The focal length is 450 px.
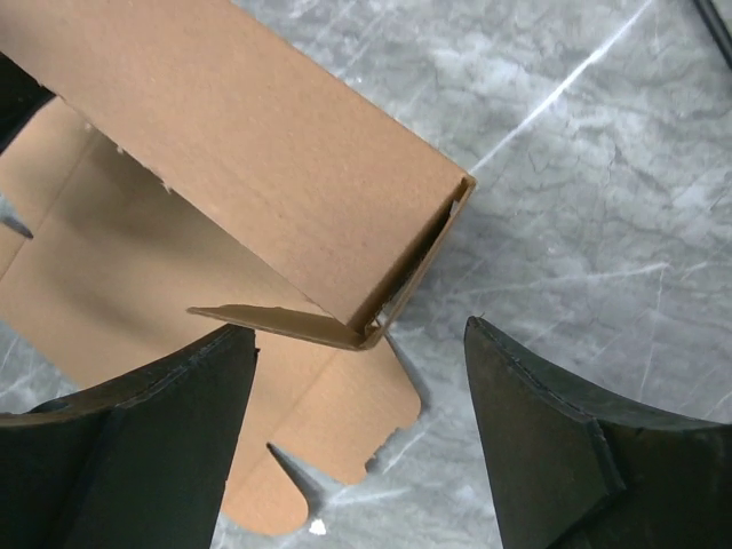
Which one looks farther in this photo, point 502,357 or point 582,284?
point 582,284

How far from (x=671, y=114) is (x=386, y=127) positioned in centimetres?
13.2

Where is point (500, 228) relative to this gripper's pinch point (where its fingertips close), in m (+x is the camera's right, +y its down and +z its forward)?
(0.061, -0.038, 0.050)

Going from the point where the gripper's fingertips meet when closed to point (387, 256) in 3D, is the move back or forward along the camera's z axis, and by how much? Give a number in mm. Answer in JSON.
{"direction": "back", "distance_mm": 30}

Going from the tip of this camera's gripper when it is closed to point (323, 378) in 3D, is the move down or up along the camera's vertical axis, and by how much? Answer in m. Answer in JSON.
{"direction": "down", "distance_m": 0.034}

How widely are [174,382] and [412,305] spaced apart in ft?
0.44

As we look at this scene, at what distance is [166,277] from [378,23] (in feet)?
0.54

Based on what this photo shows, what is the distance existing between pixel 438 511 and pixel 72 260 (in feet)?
0.77

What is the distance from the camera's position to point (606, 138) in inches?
7.32

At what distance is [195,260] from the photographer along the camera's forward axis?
23.1 centimetres

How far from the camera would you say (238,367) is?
132 mm

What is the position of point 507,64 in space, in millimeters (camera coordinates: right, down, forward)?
(57, -89, 191)

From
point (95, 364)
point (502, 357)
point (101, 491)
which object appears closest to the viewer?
point (101, 491)

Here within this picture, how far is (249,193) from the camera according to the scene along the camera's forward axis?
0.12 metres

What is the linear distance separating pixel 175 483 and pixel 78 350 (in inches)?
8.12

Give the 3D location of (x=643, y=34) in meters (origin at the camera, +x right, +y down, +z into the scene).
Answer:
(0.108, -0.095, 0.179)

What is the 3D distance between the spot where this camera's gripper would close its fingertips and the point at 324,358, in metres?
0.08

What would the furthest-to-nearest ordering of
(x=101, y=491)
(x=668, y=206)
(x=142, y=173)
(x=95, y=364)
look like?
(x=95, y=364) → (x=142, y=173) → (x=668, y=206) → (x=101, y=491)

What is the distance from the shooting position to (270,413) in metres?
0.23

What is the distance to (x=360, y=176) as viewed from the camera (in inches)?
4.77

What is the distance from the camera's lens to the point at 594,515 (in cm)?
6.6

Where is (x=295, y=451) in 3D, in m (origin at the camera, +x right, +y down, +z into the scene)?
(-0.040, 0.092, 0.230)

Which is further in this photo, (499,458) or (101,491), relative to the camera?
(499,458)

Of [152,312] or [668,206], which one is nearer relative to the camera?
[668,206]

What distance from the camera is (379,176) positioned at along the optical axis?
12.1 cm

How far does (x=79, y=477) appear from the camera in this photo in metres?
0.06

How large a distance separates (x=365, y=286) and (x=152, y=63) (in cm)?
8.5
